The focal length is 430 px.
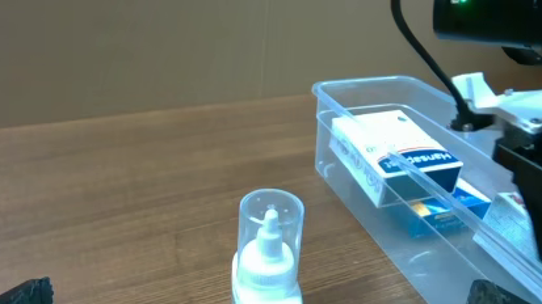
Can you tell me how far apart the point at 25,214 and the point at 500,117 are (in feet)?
1.351

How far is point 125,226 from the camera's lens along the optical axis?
1.282 ft

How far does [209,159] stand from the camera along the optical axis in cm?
50.1

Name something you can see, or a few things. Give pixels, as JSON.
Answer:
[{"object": "white-and-blue cardboard box", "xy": [398, 151]}]

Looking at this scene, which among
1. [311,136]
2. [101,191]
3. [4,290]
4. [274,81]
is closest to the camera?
[4,290]

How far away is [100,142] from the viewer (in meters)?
0.524

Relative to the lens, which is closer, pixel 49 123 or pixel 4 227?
pixel 4 227

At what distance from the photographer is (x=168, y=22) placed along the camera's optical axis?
0.558m

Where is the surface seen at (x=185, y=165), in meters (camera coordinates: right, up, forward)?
(-0.097, -0.016, 0.484)

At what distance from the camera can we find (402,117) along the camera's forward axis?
439mm

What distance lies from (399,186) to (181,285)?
186 mm

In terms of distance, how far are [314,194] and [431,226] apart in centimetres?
15.9

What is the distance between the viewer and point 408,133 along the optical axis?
0.411 m

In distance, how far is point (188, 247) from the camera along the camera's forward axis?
370 millimetres

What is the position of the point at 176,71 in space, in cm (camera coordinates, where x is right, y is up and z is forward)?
(-13.3, 11.3, 59.4)

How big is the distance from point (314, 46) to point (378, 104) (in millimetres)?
212

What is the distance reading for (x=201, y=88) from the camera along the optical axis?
62.1cm

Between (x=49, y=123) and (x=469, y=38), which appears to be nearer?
(x=469, y=38)
